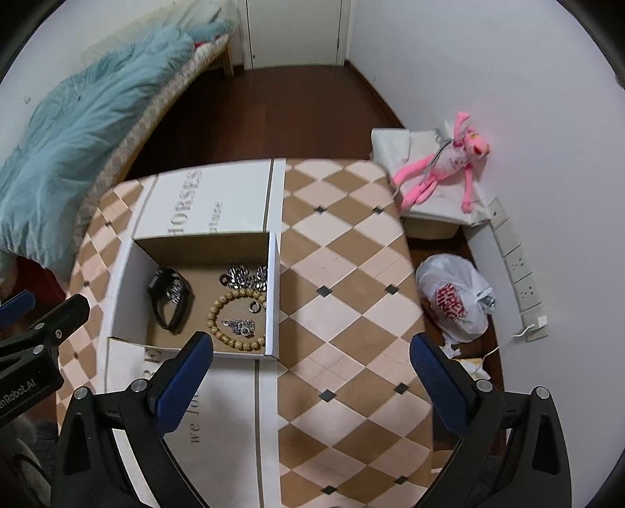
Find the distance between the surface at (483, 152) and the surface at (417, 81). Roughly is fine.

0.59 m

what is distance of the surface at (401, 274) to the camera
Roughly is fine.

0.29 m

At what distance from the camera does the surface at (211, 118) appear? Roughly is fine.

1.21 m

From the camera's point of view, is the surface at (419, 383) more than 0.52 m away? (Y/N)

N

